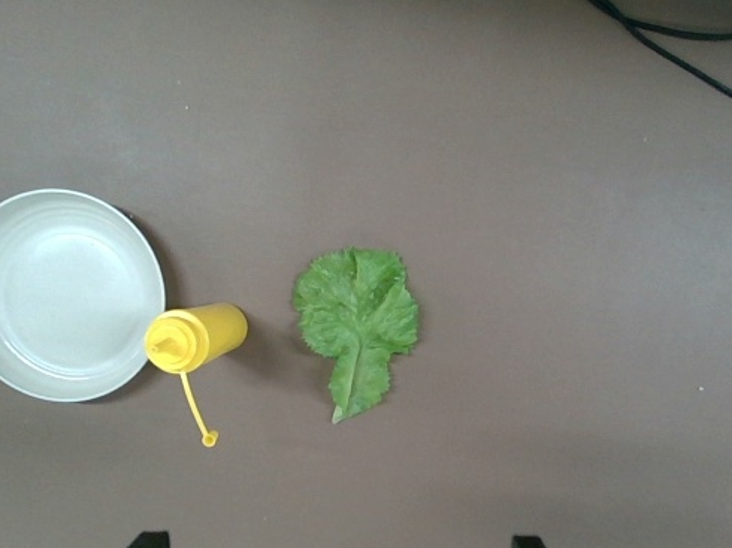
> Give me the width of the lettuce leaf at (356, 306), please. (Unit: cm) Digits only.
11.0
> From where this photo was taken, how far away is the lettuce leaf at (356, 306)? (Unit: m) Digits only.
0.551
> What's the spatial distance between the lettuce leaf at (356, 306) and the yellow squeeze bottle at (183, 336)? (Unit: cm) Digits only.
18.1
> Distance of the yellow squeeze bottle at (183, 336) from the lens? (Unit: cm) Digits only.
41.8
